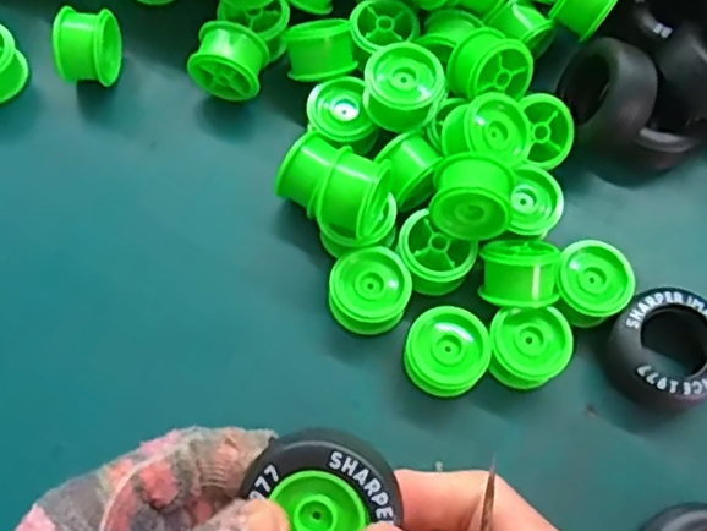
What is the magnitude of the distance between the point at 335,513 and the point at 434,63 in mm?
193

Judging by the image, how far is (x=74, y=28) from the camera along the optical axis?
337 millimetres

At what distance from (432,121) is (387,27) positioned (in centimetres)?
5.7

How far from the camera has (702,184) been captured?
36.3 centimetres

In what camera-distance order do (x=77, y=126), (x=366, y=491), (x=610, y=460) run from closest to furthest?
1. (x=366, y=491)
2. (x=610, y=460)
3. (x=77, y=126)

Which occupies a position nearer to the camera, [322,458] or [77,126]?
[322,458]

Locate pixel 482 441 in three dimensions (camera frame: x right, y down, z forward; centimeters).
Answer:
(5.4, 7.3, 31.2)

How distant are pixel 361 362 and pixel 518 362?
0.066m

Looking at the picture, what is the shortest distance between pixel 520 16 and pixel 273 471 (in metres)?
0.241

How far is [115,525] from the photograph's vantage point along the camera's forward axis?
0.744 feet

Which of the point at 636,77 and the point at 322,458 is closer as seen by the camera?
the point at 322,458

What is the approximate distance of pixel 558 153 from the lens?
338mm

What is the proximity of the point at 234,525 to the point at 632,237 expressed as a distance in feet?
0.751

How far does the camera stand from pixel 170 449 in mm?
247

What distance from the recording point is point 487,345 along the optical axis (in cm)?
30.5

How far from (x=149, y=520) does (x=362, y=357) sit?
0.118 m

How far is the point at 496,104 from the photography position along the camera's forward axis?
0.306 meters

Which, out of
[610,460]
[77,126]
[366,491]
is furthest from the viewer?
[77,126]

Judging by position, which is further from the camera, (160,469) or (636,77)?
(636,77)

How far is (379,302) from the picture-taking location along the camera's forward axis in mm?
312

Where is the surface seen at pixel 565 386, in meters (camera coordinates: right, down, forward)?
(0.091, 0.052, 0.321)

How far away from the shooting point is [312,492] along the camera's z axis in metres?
0.230

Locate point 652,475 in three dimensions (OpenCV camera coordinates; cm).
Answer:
(12.5, 8.8, 31.2)
